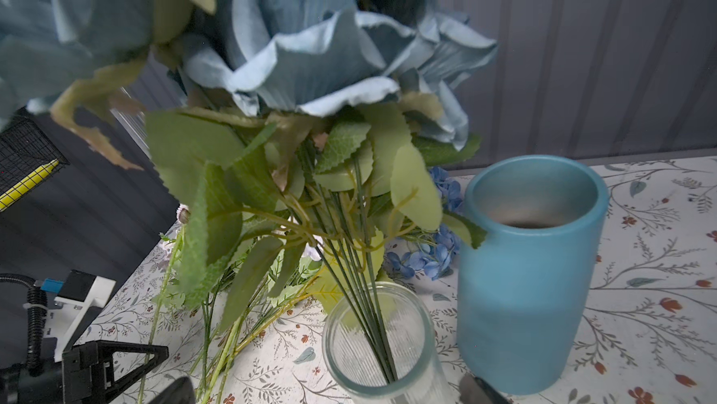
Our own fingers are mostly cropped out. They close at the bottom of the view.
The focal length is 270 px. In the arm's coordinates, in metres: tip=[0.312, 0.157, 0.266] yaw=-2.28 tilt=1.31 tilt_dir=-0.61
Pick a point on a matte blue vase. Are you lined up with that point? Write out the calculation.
Matte blue vase: at (537, 199)
Going straight down, the gripper lands: below the image
Offset right in the image: about 0.142 m
Offset up in the image: about 0.127 m
Image right, in the arm's axes = (cos(yaw), sin(yaw)) = (cos(-2.28), sin(-2.28)) = (-0.651, -0.759)
Image up, in the arm's axes = (-sin(yaw), cos(yaw)) = (0.759, -0.651)
Move = offset right * image right + offset up * image up = 0.142 * (-0.651, -0.759) + 0.127 * (0.759, -0.651) = (0.004, -0.190) m
New position = tip + move = (0.312, 0.157) + (0.004, -0.190) = (0.316, -0.033) m
Distance to move = sqrt(0.004^2 + (-0.190)^2) = 0.190 m
Lined up (within 0.02 m)? 0.190 >= 0.02, so no
